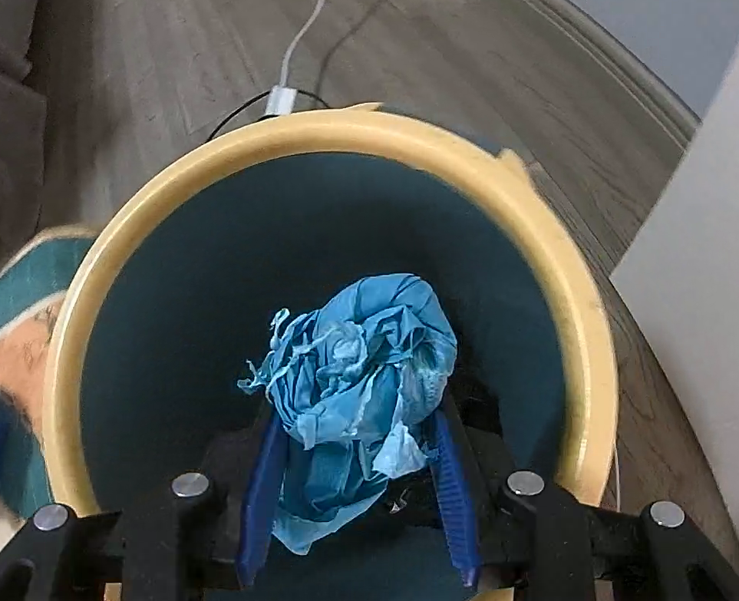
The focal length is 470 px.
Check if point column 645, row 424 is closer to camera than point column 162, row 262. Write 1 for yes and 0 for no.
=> 0
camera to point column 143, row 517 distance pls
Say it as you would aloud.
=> seven centimetres
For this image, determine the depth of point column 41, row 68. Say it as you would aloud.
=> eighty-two centimetres
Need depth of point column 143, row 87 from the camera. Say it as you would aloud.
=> sixty-seven centimetres
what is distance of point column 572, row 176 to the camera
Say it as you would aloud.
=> forty-six centimetres
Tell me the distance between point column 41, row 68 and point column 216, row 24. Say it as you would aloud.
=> fifty-three centimetres
